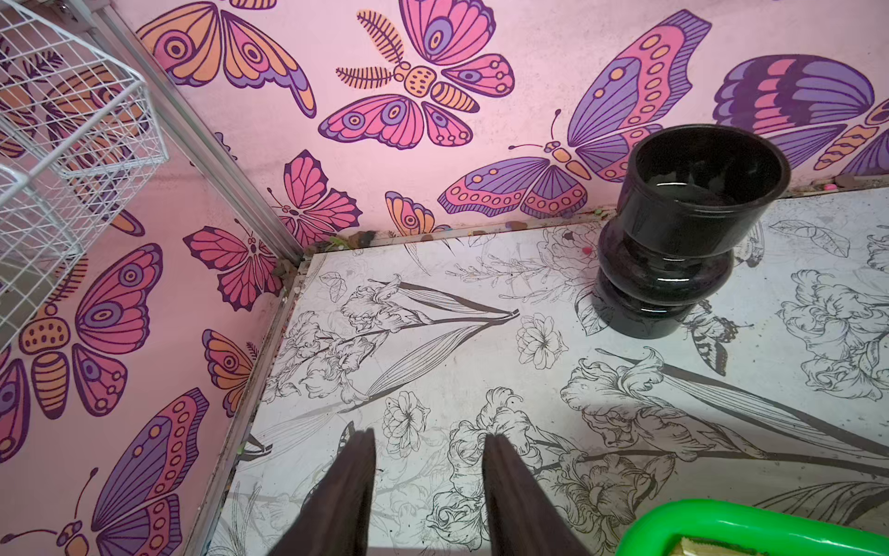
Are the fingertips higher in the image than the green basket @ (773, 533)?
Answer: Yes
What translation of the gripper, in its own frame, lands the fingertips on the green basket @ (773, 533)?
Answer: Right by 190 mm, down by 110 mm, forward by 30 mm
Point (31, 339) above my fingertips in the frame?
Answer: Yes
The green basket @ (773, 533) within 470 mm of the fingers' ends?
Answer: Yes
